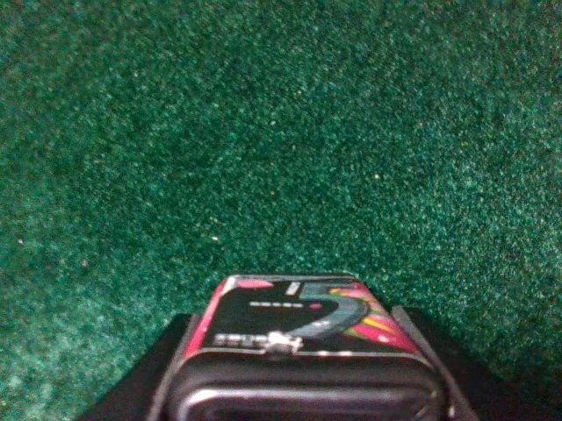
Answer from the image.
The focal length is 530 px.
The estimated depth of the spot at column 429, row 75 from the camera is 15 cm.
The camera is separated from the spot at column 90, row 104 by 15 cm.
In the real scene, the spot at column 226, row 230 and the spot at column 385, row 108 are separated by 6 cm, point to point.
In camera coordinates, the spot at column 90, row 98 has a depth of 15 cm.
